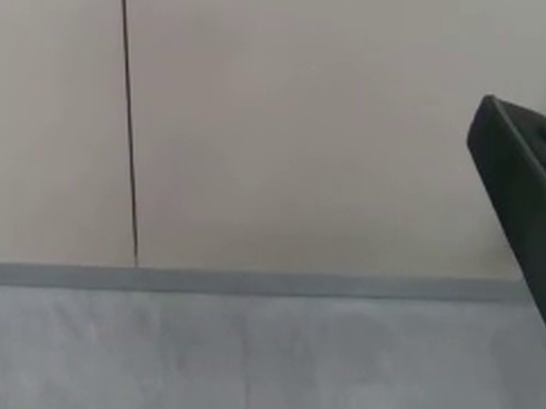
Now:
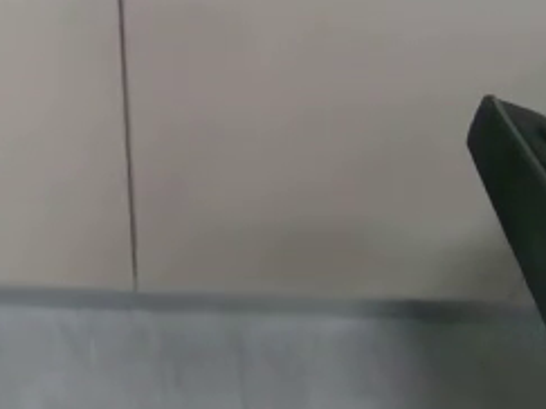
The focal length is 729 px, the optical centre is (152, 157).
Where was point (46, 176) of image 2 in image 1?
[43, 146]
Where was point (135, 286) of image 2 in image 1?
[137, 264]
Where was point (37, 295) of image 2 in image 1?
[34, 276]
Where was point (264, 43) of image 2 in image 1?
[270, 1]
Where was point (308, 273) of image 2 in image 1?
[315, 250]
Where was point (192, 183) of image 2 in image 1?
[194, 153]
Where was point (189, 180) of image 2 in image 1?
[192, 151]
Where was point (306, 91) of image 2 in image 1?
[314, 53]
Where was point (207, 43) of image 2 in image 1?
[211, 1]
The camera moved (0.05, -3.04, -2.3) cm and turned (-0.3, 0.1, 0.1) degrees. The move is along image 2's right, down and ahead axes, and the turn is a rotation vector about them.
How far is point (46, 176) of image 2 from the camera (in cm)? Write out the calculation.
Same point in image 1: (43, 146)
Lens distortion: small
With the camera's turn undone = (43, 146) rotated by (0.3, -0.1, -0.1) degrees = (42, 142)
Shift in y = 142 − 176 = -34 px
Pixels from centre = 142 − 157 = -15 px
Depth = (focal length × move down − pixels from centre × move ahead) ÷ shift = (729 × (-3.04) − (-15) × (-2.3)) ÷ (-34) = (-2216.16 − 34.5) ÷ (-34) = -2250.66 ÷ (-34) = 66.2 cm
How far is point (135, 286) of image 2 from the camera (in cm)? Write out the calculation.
Same point in image 1: (137, 264)
Lens distortion: small
With the camera's turn undone = (137, 264) rotated by (0.3, -0.1, -0.1) degrees = (136, 260)
Shift in y = 260 − 286 = -26 px
Pixels from centre = 260 − 157 = 103 px
Depth = (focal length × move down − pixels from centre × move ahead) ÷ shift = (729 × (-3.04) − 103 × (-2.3)) ÷ (-26) = (-2216.16 − (-236.9)) ÷ (-26) = -1979.26 ÷ (-26) = 76.1 cm
